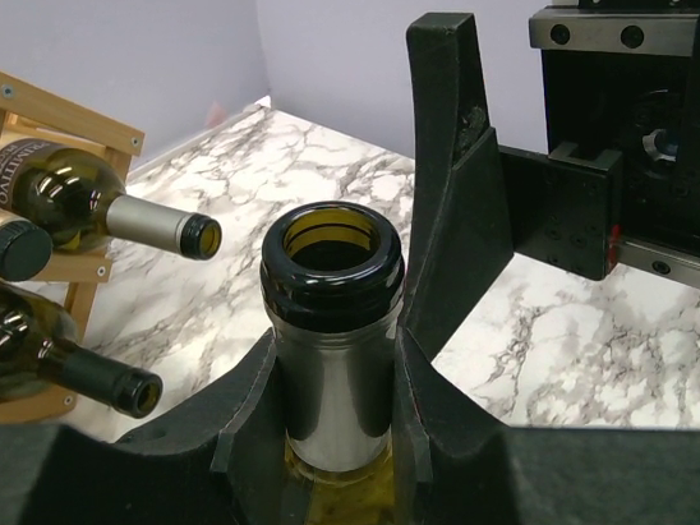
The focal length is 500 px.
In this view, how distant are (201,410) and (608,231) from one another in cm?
14.6

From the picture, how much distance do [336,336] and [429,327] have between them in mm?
90

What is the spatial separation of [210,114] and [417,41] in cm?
64.2

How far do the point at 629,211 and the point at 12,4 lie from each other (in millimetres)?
574

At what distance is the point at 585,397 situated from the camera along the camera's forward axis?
0.395m

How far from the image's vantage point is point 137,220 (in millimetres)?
318

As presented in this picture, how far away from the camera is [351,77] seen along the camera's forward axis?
27.71 inches

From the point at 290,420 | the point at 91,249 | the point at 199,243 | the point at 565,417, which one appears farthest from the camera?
the point at 565,417

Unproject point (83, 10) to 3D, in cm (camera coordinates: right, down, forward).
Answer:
(-28.3, -26.8, 54.4)

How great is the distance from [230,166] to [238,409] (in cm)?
60.7

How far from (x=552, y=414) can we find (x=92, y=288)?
0.377 meters

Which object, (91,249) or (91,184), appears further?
(91,249)

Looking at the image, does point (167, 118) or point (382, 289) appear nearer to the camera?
point (382, 289)

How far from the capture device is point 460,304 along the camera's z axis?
188 mm

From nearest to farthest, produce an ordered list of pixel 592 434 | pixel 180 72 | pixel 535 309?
pixel 592 434, pixel 535 309, pixel 180 72

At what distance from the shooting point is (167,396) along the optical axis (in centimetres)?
40.8

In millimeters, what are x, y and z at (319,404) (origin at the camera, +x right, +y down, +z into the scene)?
(-6, 28, 97)

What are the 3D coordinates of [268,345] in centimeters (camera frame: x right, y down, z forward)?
(-1.8, 1.9, 11.4)

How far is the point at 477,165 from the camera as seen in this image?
0.168m

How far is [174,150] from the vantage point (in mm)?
690

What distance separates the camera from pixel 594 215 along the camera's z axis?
16.6 centimetres

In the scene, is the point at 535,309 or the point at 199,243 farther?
the point at 535,309

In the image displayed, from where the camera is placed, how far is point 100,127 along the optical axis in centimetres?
36.3
